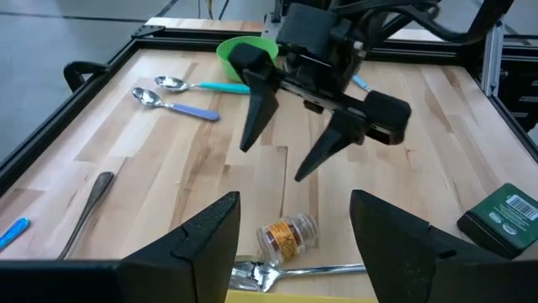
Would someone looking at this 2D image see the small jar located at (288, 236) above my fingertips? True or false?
False.
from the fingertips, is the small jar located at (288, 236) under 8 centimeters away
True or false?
False.
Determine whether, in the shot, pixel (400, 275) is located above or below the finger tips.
Below.
